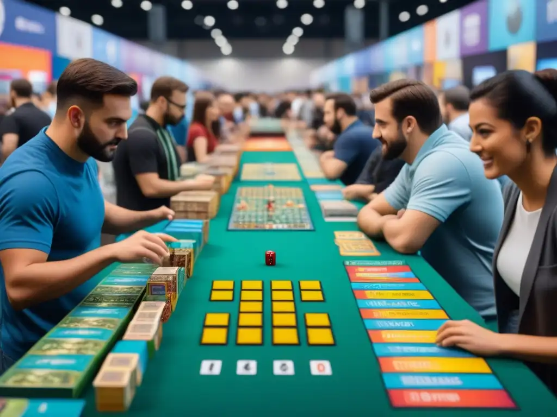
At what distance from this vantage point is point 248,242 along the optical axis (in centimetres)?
264

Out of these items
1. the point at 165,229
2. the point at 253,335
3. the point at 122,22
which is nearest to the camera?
the point at 253,335

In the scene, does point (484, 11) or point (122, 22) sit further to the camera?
point (122, 22)

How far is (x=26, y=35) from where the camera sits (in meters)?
5.63

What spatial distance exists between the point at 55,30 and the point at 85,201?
5.16m

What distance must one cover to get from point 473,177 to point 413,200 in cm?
26

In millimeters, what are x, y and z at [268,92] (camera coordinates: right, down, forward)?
(-531, -6154, 30656)

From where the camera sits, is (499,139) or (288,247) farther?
(288,247)

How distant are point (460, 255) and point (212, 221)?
1268 mm

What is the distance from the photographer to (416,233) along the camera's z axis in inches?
94.5

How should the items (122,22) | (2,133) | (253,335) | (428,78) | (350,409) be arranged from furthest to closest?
(122,22), (428,78), (2,133), (253,335), (350,409)

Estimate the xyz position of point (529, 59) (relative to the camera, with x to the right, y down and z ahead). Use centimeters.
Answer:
(218, -129, 505)

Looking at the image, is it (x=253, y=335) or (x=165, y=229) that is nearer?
(x=253, y=335)

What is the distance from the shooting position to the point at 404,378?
4.54 ft

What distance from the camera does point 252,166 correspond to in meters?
5.36

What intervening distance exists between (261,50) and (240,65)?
134cm

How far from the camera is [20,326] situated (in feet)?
6.19

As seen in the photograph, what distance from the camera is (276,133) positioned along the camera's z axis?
9.78 m

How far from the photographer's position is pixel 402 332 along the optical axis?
164 cm

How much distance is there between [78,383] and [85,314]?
0.40 metres

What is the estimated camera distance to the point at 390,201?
9.68 ft

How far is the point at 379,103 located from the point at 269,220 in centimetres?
84

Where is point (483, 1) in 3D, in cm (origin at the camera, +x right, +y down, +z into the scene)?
(219, -221, 620)
